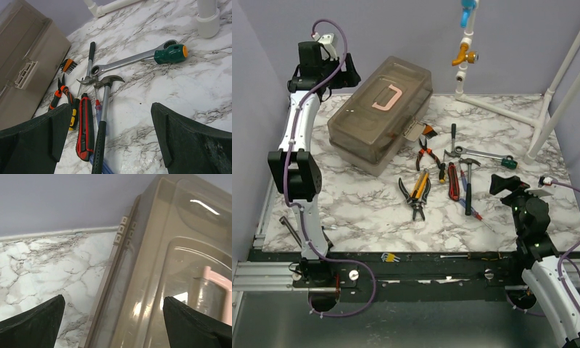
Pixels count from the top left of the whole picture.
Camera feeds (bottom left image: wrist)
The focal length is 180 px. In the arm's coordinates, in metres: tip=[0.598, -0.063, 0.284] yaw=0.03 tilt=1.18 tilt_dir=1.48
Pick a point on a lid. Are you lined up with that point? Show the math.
Lid: at (189, 285)
Going straight down, the gripper lands at: (87, 320)
Error right in the image ≈ 0.104 m
Error up in the image ≈ 0.030 m
Image right, in the arm's axes = (cos(yaw), sin(yaw)) = (cos(0.03), sin(0.03)) = (1.000, 0.030)
Image up, in the arm's axes = (-sin(yaw), cos(yaw)) = (-0.030, 1.000)
Move = error right * image right + error up * image up = 0.104 * (1.000, 0.030) + 0.030 * (-0.030, 1.000) = (0.103, 0.033) m
Target = tip + move = (0.598, -0.063) + (0.103, 0.033) = (0.701, -0.030) m
Length of the move = sqrt(0.103^2 + 0.033^2) = 0.108 m
Lined up (within 0.02 m)? 0.108 >= 0.02, so no
